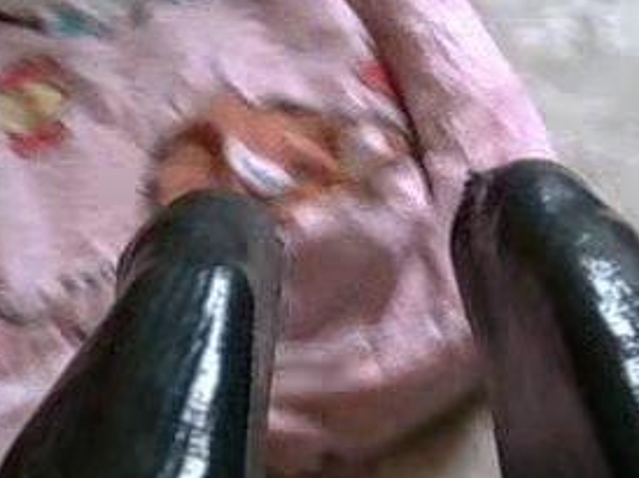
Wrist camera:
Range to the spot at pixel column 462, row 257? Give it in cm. It's roughly 10.0cm from the lens.
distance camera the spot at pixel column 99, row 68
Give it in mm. 701mm, roughly.
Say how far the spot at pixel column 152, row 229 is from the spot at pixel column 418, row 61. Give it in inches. That's roughly 22.7in.
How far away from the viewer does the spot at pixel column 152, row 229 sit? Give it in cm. Maybe 8.6cm.
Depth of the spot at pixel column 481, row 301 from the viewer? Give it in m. I'd estimate 0.092m.
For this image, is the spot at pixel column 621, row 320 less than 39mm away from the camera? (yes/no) No
